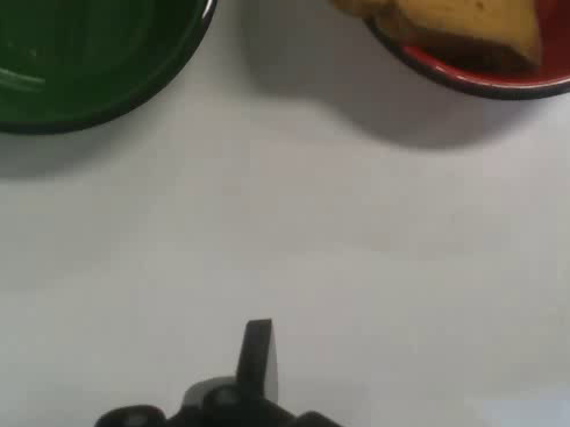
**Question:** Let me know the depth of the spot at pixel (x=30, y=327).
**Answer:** approx. 333 mm

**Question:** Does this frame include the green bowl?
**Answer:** yes

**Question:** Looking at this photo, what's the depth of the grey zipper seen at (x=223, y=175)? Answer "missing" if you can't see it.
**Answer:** missing

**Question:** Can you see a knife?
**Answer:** no

